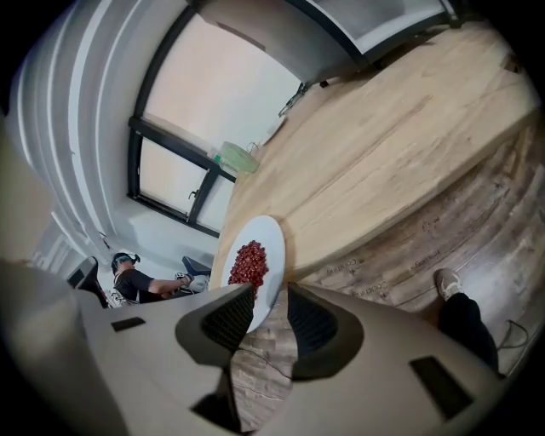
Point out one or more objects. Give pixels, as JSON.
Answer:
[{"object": "plate", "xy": [268, 237]}]

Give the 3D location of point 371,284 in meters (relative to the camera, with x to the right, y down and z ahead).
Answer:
(0.537, 0.351, 0.549)

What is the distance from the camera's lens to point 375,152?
0.282ft

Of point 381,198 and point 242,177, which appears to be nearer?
point 381,198

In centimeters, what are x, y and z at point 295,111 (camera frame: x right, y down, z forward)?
(8.1, -37.8, 37.0)

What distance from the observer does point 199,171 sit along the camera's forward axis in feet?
3.422

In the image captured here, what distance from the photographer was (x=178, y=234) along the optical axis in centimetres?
139.3

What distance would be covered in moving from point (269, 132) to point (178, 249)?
172.5 centimetres

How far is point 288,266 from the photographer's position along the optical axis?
0.385 feet

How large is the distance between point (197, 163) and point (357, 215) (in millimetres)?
1185

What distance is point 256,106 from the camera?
0.711 metres

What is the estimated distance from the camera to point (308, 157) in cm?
17.1

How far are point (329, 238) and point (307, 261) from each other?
0.026 metres

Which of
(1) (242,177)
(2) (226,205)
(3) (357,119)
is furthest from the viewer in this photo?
(2) (226,205)

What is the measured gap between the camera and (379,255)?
22.92 inches

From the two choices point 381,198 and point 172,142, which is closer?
point 381,198

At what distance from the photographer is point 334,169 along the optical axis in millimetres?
121

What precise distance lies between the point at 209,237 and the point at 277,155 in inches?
64.78
